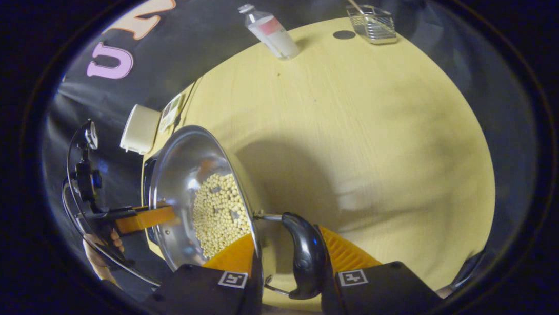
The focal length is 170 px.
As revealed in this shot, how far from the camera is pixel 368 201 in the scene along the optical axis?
18.1cm

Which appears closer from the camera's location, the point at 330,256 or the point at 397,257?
the point at 330,256

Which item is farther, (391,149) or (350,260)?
(391,149)

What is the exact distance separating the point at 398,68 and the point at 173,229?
53.1cm

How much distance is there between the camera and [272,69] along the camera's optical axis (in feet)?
1.087

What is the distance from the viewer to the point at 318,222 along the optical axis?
205 millimetres

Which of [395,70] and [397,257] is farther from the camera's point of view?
[395,70]

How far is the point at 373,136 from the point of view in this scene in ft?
0.651

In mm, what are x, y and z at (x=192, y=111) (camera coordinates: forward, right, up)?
(460, -282, 168)

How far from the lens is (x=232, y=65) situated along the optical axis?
0.432 meters

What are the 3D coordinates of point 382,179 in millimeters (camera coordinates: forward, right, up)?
(179, 131, -31)

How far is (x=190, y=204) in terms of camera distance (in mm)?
259

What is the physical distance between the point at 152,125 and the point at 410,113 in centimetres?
90.5

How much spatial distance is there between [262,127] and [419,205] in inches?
11.33

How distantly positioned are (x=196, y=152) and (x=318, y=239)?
0.214m

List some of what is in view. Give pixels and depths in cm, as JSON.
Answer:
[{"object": "pot", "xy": [201, 194], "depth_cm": 25.2}]

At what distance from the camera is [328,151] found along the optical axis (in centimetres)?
22.5

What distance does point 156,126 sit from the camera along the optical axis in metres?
0.611
